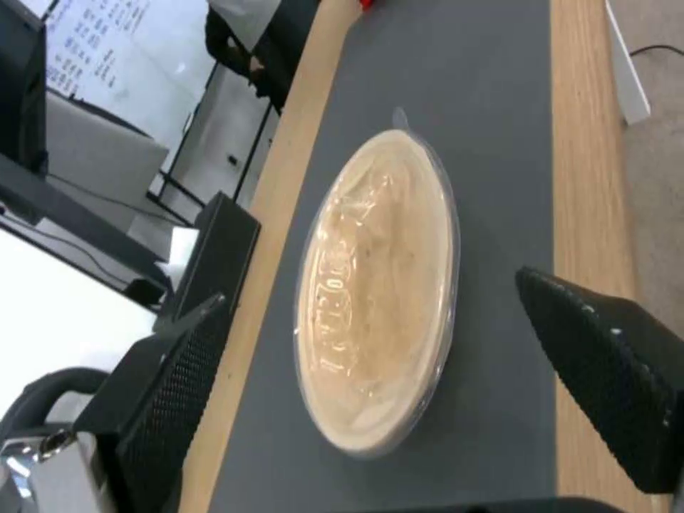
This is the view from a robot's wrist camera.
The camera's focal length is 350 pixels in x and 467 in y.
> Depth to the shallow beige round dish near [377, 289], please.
About 11.6in
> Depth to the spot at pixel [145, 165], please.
About 60.7in
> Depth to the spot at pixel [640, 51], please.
About 42.9in
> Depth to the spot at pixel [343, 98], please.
About 23.4in
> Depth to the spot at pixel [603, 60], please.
About 9.7in
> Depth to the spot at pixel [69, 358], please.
About 20.9in
